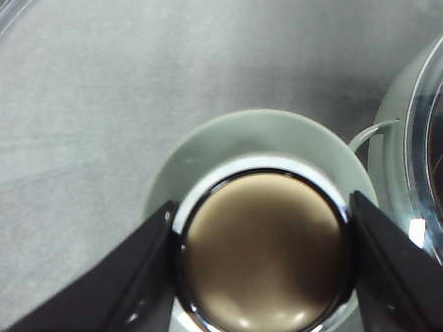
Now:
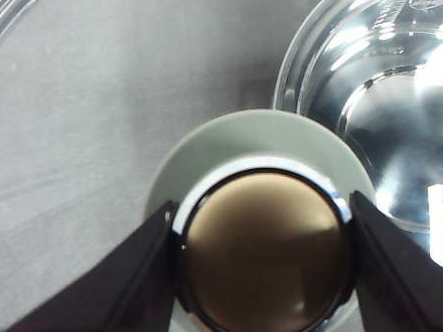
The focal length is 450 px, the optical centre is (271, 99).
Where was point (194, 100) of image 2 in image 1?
[297, 85]
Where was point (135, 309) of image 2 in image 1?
on the gripper
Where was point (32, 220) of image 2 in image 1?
[129, 172]
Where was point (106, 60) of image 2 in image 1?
[218, 31]
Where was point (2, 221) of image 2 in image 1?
[101, 168]
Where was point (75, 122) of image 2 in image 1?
[181, 87]
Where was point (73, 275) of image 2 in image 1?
hidden
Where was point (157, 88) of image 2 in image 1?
[263, 68]
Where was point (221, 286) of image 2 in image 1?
on the gripper
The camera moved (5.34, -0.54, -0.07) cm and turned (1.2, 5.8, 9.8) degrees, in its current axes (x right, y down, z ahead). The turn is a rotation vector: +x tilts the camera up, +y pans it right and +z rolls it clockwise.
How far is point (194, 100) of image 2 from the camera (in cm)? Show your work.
Same point in image 1: (297, 85)
Lens distortion: small
With the camera's turn undone = (297, 85) rotated by (-1.2, -5.8, -9.8) degrees = (250, 94)
Shift in x = 250 - 194 = 56 px
Pixels from centre = 250 - 271 = -21 px
Depth = (focal length * move right - pixels from centre * move ahead) / shift = (450 * 5.34 - (-21) * (-0.07)) / 56 = (2403 - 1.47) / 56 = 2401.53 / 56 = 42.9 cm
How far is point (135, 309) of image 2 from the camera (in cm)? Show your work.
Same point in image 1: it moves with the camera, so can't triangulate
Estimated depth: about 7.1 cm
